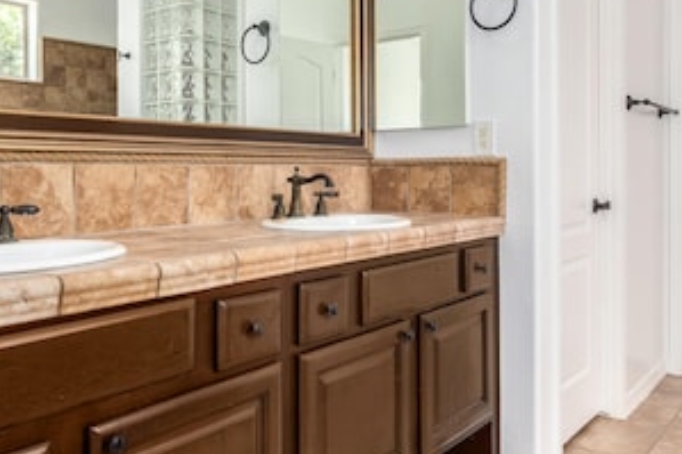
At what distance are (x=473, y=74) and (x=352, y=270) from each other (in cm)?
101

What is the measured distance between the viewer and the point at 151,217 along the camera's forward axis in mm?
1837

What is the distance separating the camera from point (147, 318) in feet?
3.82

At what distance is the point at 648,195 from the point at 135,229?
2.63 m

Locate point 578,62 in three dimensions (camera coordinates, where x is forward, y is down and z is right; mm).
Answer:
(2762, -680, 973)

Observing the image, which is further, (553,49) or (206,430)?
(553,49)

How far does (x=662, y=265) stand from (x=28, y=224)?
3181 mm

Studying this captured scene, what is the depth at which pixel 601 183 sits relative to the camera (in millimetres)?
2968

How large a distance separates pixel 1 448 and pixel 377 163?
179cm

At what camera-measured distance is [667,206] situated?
12.0 feet

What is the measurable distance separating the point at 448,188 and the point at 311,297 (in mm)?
988

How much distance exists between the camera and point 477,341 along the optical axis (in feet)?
7.06

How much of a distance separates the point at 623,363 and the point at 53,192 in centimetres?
251

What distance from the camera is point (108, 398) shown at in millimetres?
1133

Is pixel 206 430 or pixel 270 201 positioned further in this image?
pixel 270 201

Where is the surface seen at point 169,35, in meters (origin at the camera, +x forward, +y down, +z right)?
(1.85, -0.54, -0.48)

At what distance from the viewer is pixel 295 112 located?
2310mm

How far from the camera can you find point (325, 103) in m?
2.42

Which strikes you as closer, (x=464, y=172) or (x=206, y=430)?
(x=206, y=430)

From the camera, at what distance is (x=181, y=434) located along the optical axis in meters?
1.26

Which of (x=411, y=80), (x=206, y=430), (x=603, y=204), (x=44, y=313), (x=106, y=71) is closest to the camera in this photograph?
(x=44, y=313)

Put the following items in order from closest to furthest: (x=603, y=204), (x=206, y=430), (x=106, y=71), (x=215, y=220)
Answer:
(x=206, y=430) → (x=106, y=71) → (x=215, y=220) → (x=603, y=204)

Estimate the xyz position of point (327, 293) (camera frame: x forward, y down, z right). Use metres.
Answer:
(1.57, 0.14, -0.03)
